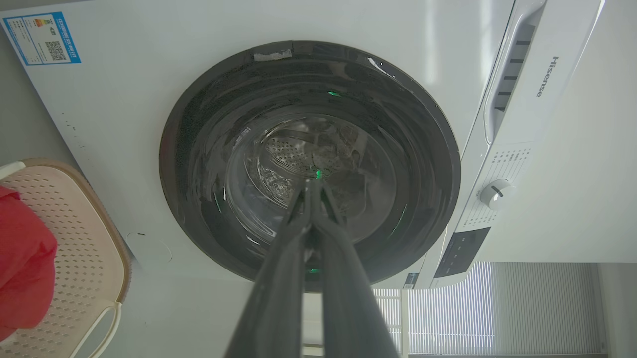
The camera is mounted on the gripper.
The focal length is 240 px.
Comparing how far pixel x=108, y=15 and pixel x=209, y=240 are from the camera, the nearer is pixel x=108, y=15.
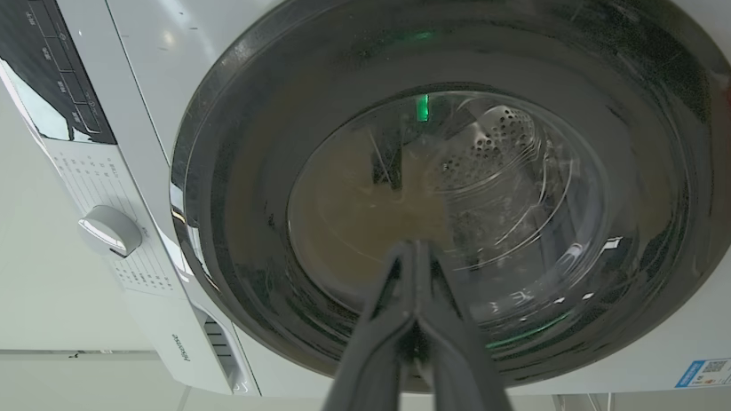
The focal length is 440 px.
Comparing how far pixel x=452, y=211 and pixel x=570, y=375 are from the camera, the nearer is pixel x=452, y=211.
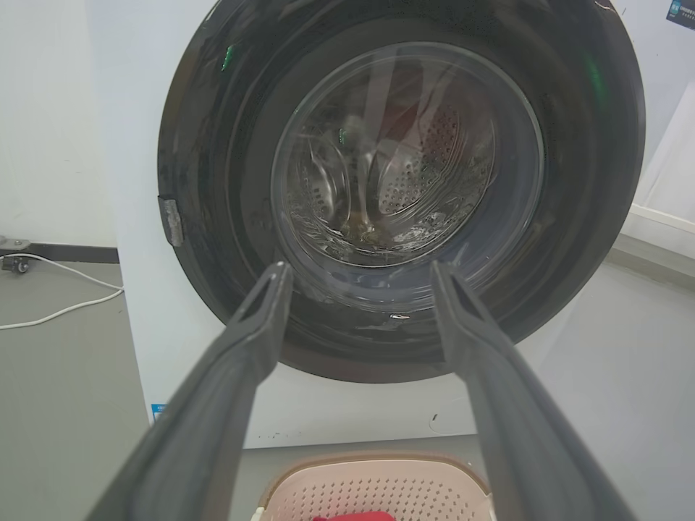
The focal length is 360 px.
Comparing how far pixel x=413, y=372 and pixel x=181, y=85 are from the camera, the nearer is pixel x=181, y=85.
